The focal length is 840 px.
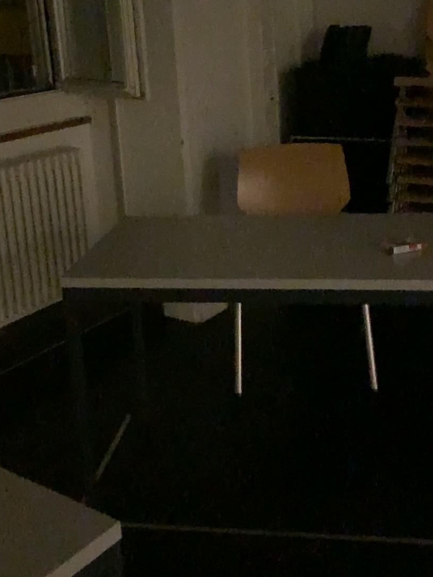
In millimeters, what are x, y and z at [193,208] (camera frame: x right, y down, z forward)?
(-102, -352, 3696)

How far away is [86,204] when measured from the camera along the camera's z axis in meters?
3.67

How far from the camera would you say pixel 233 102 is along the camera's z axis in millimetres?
3731

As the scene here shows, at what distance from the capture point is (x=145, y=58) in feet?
10.7

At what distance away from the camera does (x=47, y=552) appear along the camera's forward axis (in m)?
1.12

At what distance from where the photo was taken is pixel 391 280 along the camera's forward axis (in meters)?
2.00

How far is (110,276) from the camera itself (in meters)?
2.13

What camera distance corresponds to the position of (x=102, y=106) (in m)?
3.60

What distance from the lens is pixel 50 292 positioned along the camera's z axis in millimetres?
3556

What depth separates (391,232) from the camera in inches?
91.4
